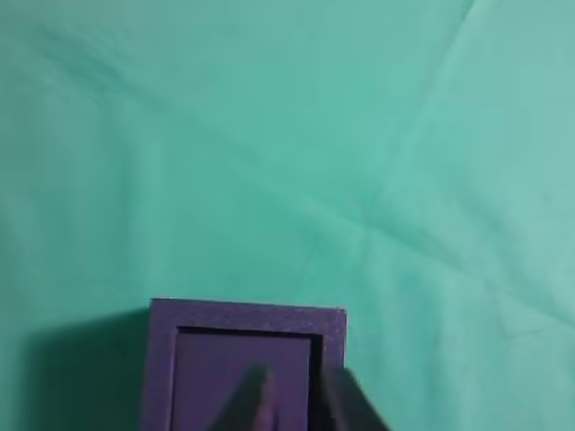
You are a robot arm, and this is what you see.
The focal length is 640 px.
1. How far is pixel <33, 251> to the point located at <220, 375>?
roughly 142 mm
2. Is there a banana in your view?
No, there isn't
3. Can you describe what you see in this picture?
A dark purple, square-framed object with a recessed middle sits on a wrinkled green cloth, with blurry dark gripper tips at the bottom edge.
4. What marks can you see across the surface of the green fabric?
Creases and wrinkles
